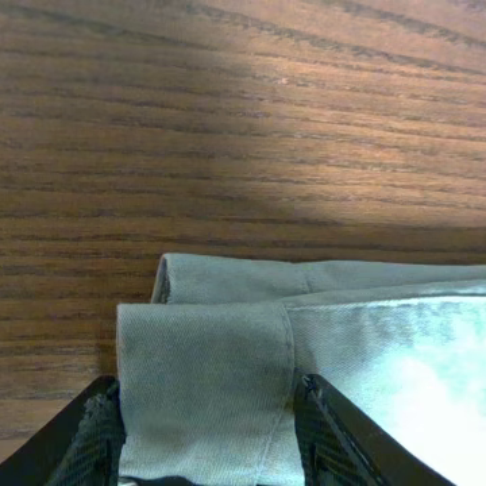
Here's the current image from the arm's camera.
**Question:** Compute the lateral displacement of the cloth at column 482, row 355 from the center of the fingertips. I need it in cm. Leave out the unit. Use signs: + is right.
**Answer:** 7.8

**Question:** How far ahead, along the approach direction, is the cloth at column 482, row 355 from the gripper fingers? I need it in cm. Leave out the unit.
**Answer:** 2.7

